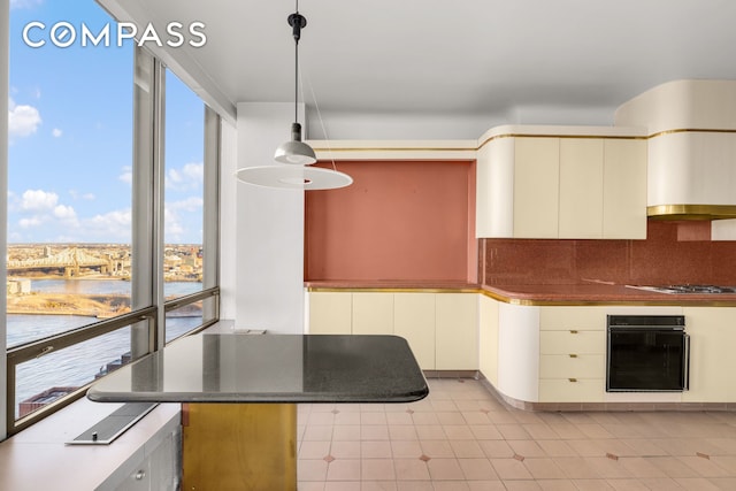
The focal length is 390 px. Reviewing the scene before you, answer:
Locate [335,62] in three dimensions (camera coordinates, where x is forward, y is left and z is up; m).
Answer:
(3.00, 0.25, 1.41)

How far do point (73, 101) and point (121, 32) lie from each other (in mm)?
587

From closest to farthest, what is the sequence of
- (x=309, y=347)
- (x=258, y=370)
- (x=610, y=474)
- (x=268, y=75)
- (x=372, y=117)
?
(x=258, y=370), (x=309, y=347), (x=610, y=474), (x=268, y=75), (x=372, y=117)

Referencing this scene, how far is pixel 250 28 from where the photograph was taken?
2535 mm

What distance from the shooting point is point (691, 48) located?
2.77m

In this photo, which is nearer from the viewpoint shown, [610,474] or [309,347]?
[309,347]

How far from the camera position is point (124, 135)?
8.16 ft

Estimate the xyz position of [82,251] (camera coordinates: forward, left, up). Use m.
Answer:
(2.20, 1.61, -0.03)

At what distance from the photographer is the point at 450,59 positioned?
294cm

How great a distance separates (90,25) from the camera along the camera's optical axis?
219cm

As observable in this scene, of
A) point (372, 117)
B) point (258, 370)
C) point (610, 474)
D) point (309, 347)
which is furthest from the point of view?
point (372, 117)

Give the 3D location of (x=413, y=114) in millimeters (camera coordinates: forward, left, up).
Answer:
(4051, -472, 1362)

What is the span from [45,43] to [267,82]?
1.68m

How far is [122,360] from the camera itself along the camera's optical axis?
252cm

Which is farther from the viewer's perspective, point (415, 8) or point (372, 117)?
point (372, 117)

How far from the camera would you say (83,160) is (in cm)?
218

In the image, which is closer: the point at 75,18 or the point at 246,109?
the point at 75,18

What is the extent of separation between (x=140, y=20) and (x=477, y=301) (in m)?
3.36

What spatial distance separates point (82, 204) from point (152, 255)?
628 millimetres

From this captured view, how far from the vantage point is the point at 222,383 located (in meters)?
1.38

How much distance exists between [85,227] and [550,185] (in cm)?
346

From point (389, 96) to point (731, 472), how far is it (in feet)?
11.8

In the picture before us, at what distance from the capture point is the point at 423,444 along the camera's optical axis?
258 cm
